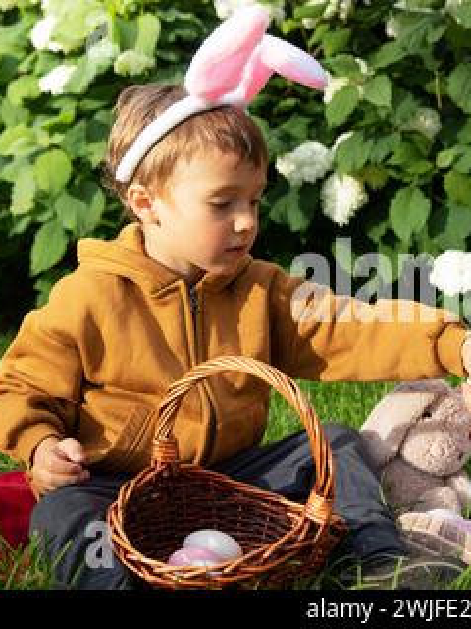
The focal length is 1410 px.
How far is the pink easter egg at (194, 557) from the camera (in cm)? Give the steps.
Endpoints: (166, 561), (220, 561)
Real span ~ 11.2 cm
Apparent span = 220 - 166 = 54 px
Distance = focal length * real span / apparent span = 1410 * 11.2 / 54 = 292.4 cm
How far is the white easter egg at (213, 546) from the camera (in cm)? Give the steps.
Endpoints: (187, 536), (243, 554)
Real span ~ 12.5 cm
Apparent span = sqrt((243 - 187)**2 + (554 - 536)**2) = 59 px
Distance = focal length * real span / apparent span = 1410 * 12.5 / 59 = 298.7 cm
